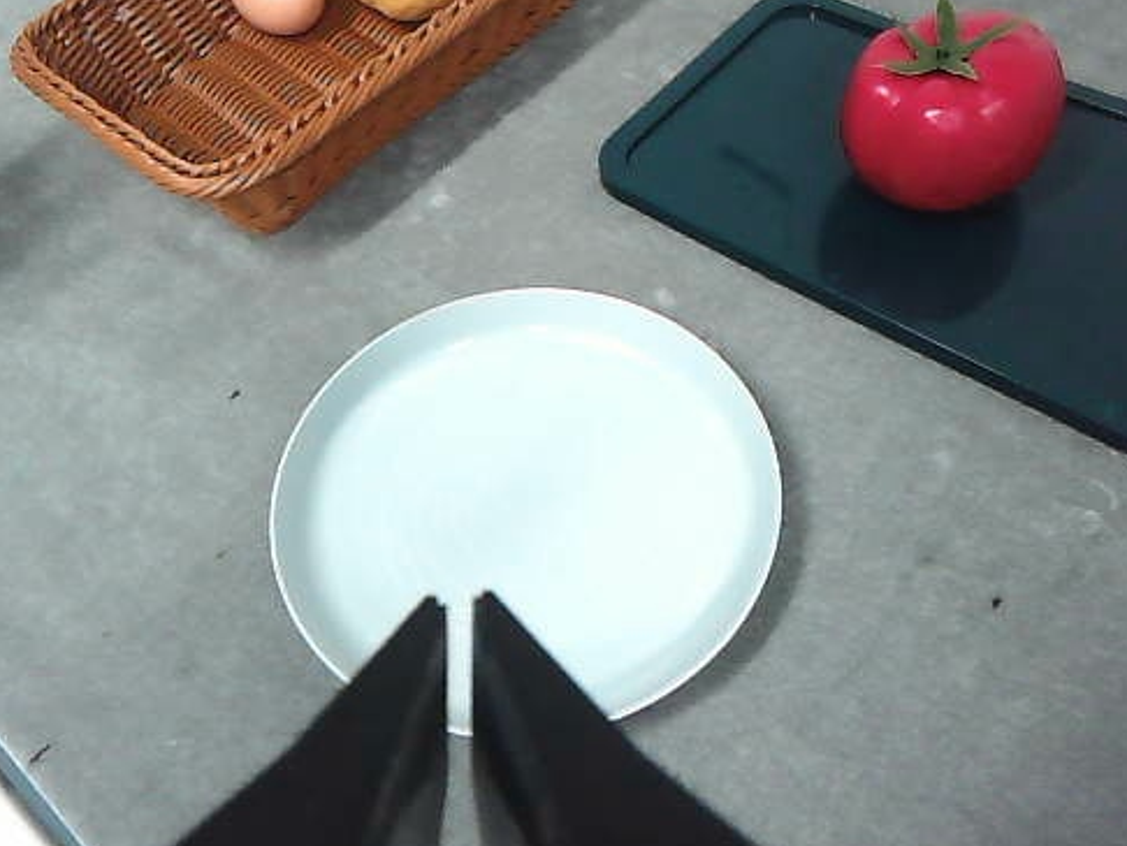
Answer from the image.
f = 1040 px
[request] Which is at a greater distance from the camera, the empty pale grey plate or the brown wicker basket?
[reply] the brown wicker basket
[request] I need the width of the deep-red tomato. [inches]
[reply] 3.0 inches
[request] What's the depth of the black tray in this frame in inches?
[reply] 18.7 inches
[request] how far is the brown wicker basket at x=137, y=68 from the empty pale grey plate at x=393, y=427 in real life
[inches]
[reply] 11.1 inches
